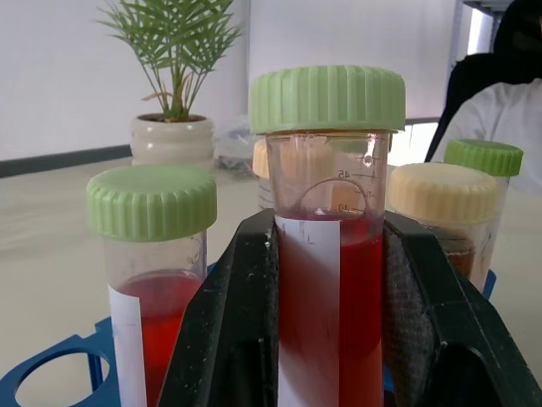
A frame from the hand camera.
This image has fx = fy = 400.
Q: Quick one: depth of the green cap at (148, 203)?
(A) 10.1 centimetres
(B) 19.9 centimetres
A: A
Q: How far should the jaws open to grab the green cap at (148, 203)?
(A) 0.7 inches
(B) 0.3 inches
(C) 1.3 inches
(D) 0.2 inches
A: C
